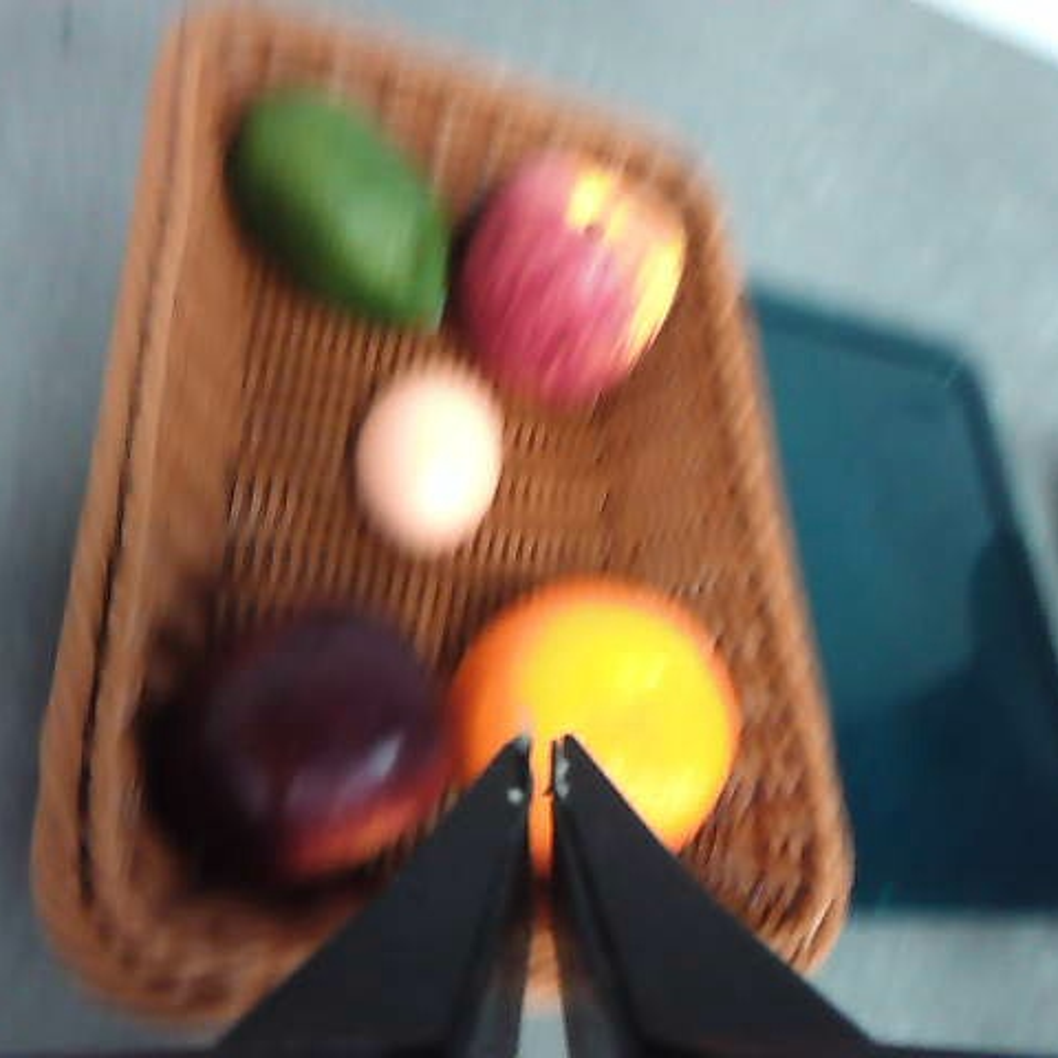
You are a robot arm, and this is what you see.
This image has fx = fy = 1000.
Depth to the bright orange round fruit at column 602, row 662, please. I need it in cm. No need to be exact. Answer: 26 cm.
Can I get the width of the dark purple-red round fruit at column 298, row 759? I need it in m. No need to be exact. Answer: 0.06 m.
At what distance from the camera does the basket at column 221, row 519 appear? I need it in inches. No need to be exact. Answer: 11 in.
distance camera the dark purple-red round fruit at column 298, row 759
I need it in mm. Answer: 217 mm.
